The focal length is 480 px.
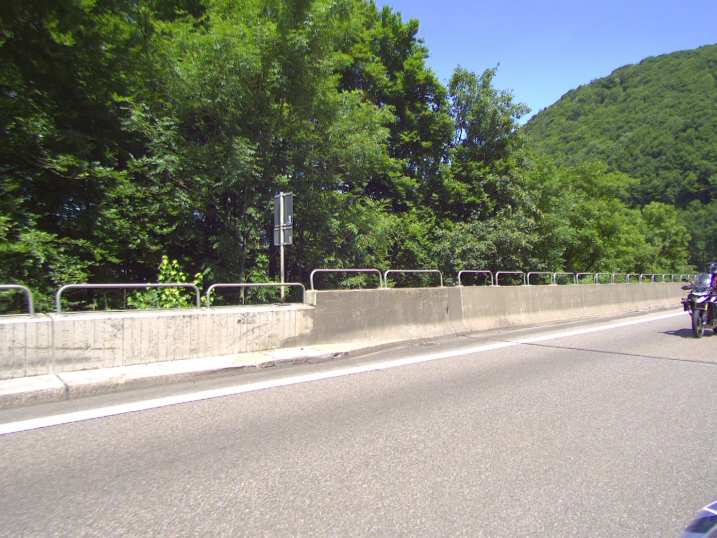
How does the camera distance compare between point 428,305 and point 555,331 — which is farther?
point 555,331

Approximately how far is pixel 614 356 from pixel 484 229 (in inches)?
558

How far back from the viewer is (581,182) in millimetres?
32915

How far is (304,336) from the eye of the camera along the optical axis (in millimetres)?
8798

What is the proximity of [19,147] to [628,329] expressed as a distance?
1561 cm

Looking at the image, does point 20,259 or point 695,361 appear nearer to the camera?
point 695,361

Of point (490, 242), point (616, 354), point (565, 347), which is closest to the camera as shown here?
point (616, 354)

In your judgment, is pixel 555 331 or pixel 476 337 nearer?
pixel 476 337

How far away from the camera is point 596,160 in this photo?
31790mm

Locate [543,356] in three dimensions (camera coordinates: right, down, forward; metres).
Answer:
(3.33, 1.52, 8.89)

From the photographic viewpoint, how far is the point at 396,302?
1069 centimetres

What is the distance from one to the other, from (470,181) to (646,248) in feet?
78.5

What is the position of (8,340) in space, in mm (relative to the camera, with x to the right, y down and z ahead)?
(-4297, 842, 5690)

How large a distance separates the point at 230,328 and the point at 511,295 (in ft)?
30.0

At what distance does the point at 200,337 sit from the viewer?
291 inches

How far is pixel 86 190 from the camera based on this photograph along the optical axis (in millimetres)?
12160

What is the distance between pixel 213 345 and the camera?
7581mm

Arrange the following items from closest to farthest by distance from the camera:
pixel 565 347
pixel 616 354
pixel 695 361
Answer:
1. pixel 695 361
2. pixel 616 354
3. pixel 565 347

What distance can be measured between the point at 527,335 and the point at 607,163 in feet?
87.4

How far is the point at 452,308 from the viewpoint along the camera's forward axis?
1209 cm

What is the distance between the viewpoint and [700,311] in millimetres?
11990

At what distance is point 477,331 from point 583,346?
2.88 m

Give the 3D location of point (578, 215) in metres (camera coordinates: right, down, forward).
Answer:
(13.69, -3.22, 30.84)
